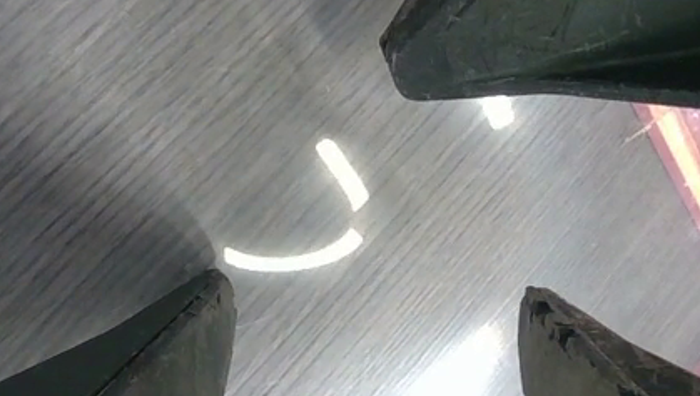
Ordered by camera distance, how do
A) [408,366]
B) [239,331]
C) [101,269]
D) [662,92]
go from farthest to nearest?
1. [408,366]
2. [239,331]
3. [101,269]
4. [662,92]

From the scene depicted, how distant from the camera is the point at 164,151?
0.139 metres

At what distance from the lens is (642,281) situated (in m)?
0.241

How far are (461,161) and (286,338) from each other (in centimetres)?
6.1

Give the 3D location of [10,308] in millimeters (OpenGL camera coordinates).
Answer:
(-61, -20, -132)

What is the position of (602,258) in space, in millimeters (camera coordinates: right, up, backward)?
(80, -19, -224)

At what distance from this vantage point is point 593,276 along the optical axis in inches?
8.85

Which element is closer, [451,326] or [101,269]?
[101,269]

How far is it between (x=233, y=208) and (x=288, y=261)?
20 mm

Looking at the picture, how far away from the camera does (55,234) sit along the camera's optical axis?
0.133 meters

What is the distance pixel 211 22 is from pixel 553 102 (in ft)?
0.322

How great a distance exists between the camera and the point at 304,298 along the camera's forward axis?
0.167 m

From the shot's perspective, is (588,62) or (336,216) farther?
(336,216)

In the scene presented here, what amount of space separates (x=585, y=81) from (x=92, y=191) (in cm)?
9.0

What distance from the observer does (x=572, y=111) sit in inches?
7.73

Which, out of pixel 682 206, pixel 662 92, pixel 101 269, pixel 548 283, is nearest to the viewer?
pixel 662 92

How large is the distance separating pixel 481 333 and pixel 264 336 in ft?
0.231

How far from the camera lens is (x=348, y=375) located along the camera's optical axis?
182mm

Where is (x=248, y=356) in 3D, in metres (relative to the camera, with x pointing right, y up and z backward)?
(-0.023, -0.036, -0.164)

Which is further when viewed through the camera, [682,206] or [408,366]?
[682,206]

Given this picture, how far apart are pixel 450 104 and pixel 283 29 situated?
0.158 ft

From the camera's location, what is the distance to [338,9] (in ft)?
0.488

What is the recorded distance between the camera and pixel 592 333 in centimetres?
10.8
